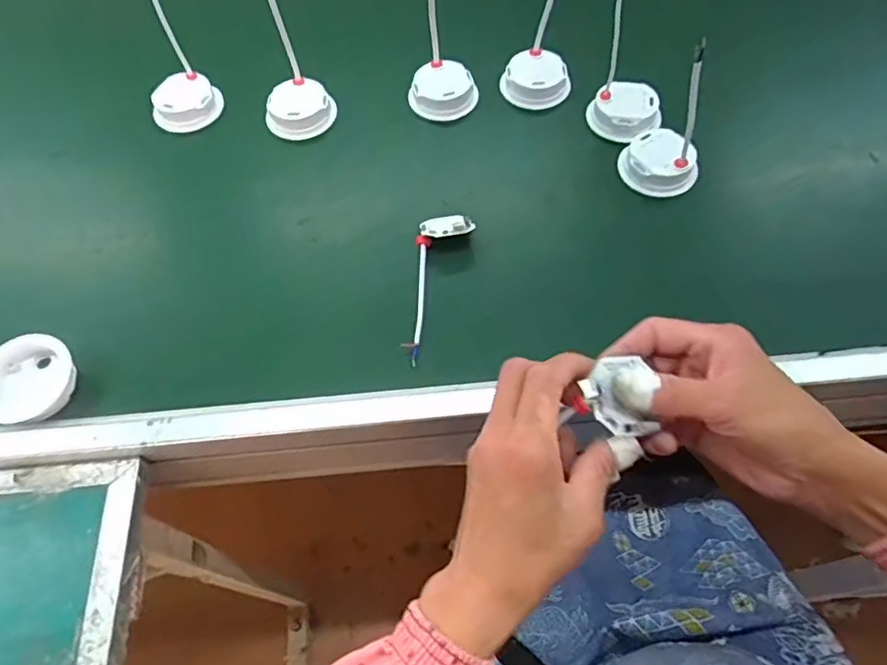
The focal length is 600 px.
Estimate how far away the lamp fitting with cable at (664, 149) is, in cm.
51.0
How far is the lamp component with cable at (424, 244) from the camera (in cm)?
50.4
